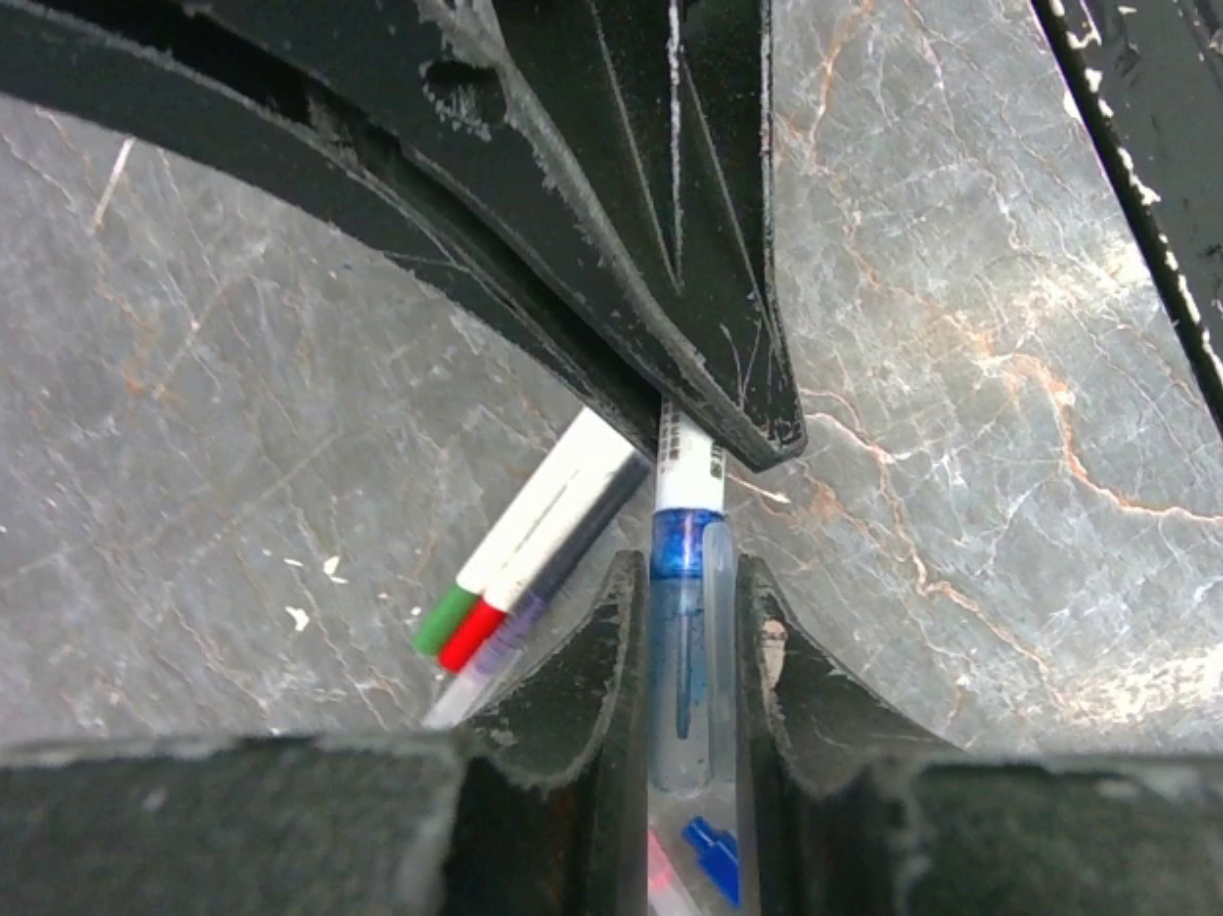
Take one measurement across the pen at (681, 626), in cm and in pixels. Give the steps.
True size ≈ 5.6 cm
Endpoints: (673, 791), (692, 424)
Apparent size = √((692 − 673)² + (791 − 424)²) = 367 px
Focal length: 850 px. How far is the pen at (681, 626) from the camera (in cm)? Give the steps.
Distance from the camera = focal length × true size / apparent size = 850 × 5.6 / 367 = 13.0 cm
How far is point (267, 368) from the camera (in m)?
0.36
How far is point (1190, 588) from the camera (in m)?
0.28
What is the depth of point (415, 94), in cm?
8.5
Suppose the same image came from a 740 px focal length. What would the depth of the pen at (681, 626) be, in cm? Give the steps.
Distance from the camera = focal length × true size / apparent size = 740 × 5.6 / 367 = 11.3 cm
